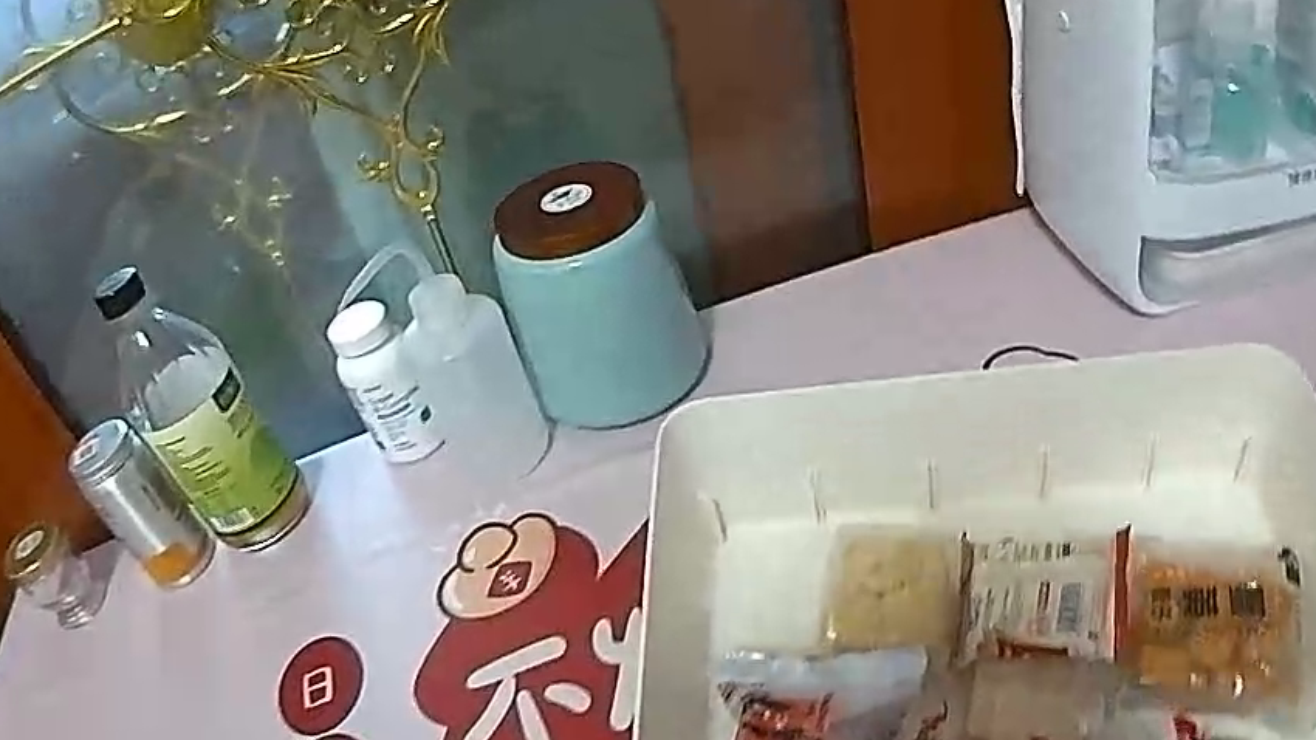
Can u tell how long the teal canister is
Measure in mm. Tell me briefly. Answer: About 155 millimeters.
Any idea how far the teal canister at (606,319) is from the white tray at (1174,445) (mm)? Tell me briefly. Answer: The distance is about 314 millimeters.
For the teal canister, is its width over 200 millimeters? True or false? Answer: False
